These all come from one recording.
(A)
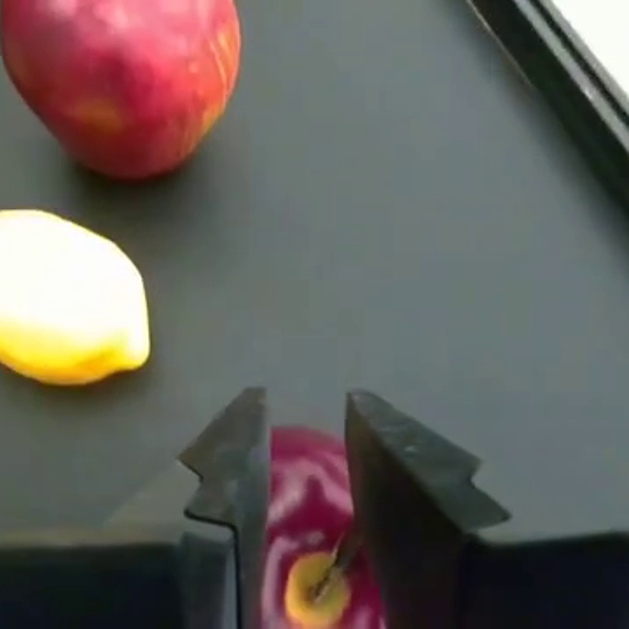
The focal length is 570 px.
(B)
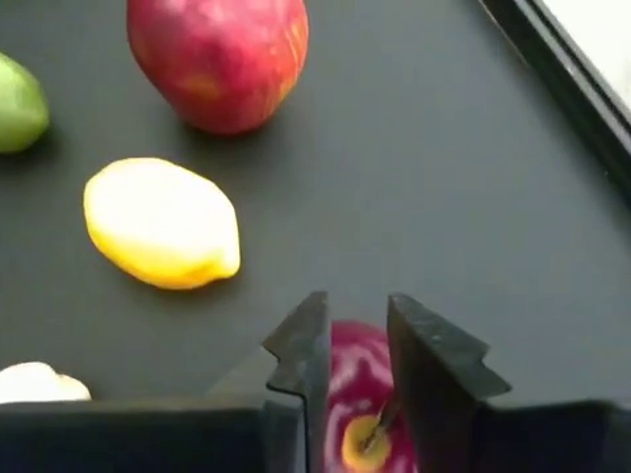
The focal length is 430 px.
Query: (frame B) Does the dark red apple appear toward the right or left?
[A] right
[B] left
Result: B
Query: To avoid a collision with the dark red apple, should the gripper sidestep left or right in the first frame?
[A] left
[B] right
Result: B
